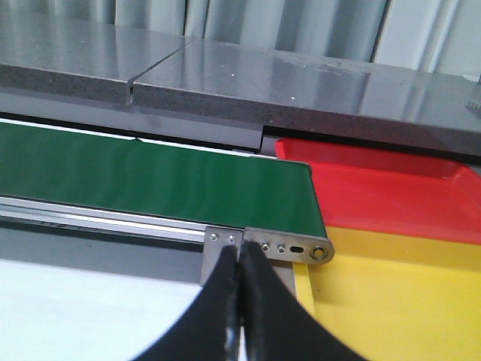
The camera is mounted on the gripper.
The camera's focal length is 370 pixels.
Checking alignment with the green conveyor belt: does the arm go left or right?
left
Work out how far the gripper fingertips are from the yellow tray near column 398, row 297. (in centimeters) Just the number.
30.6
Tell me how much farther the gripper must advance to line up with the green conveyor belt. (in centimeters) Just the number.
25.7
